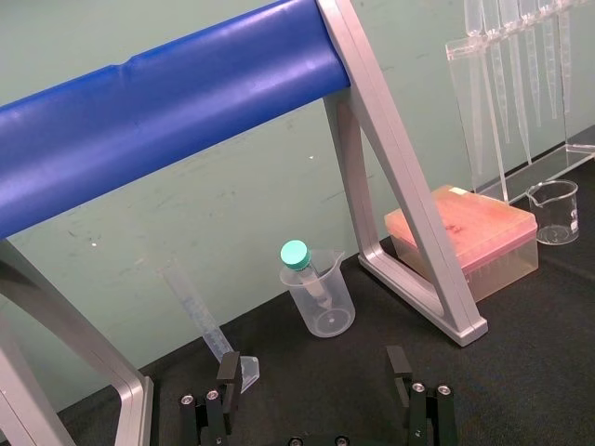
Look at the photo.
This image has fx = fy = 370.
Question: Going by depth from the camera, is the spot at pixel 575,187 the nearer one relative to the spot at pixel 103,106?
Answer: No

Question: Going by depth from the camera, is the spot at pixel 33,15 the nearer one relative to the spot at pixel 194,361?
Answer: No

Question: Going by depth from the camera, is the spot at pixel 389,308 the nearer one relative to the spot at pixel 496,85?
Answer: No

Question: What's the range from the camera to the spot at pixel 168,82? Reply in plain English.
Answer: Its depth is about 23.1 centimeters.

